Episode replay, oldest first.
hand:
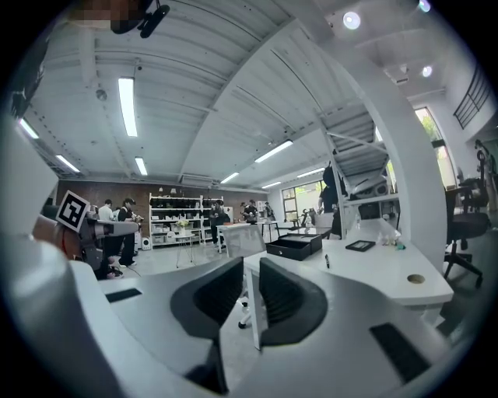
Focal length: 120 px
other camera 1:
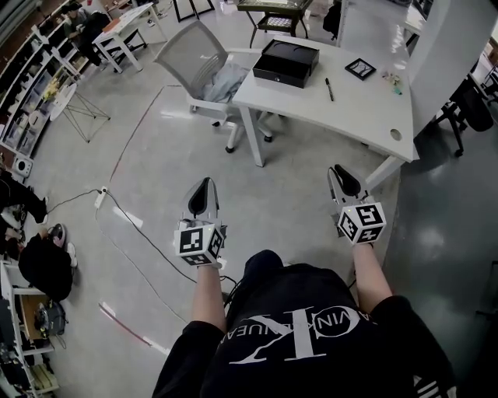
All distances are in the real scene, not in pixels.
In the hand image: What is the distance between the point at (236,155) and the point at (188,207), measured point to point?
2.85 m
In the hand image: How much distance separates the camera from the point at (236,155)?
3.63 m
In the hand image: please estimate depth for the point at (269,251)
0.67 m
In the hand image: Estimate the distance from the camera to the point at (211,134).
2.51 m
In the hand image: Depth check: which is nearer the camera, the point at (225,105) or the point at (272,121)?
The point at (225,105)
